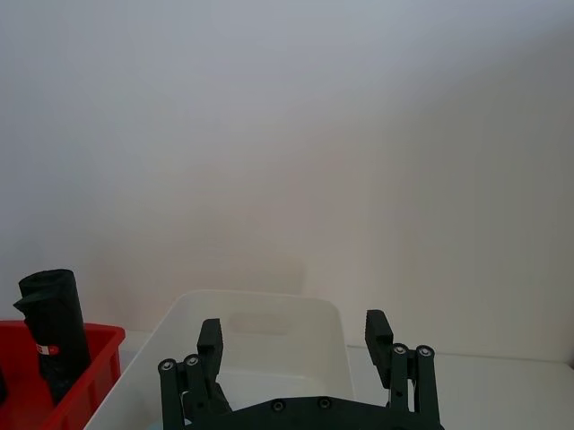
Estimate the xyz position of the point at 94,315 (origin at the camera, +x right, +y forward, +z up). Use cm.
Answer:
(-29.7, 54.4, -15.6)

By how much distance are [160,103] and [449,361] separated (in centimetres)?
52.4

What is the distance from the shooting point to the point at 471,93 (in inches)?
15.58

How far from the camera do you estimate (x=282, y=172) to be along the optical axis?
44.8 centimetres

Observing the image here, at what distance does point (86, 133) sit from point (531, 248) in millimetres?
594

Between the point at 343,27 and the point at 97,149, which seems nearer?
the point at 343,27

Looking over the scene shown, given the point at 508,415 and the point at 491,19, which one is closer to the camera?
the point at 491,19

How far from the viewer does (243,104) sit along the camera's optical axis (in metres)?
0.421

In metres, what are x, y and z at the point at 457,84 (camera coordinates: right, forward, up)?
(0.193, 0.393, 0.147)

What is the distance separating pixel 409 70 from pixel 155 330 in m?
0.391

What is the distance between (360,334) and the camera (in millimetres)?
521

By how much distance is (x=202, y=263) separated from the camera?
50.3 centimetres

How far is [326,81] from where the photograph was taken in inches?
15.94

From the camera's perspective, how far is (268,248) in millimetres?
487

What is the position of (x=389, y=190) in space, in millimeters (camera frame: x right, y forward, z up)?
(131, 444, 32)

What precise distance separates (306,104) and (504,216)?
0.287m

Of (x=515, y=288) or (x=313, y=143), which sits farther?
(x=515, y=288)

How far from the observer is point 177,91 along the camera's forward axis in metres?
0.423

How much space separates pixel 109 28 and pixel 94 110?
0.325 ft

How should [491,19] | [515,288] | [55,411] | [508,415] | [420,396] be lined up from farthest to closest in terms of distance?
[515,288] → [508,415] → [491,19] → [55,411] → [420,396]

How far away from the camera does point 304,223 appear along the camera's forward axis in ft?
1.541

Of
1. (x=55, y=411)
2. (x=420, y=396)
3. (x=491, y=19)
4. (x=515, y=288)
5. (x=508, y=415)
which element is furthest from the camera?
(x=515, y=288)

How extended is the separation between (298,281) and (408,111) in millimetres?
265
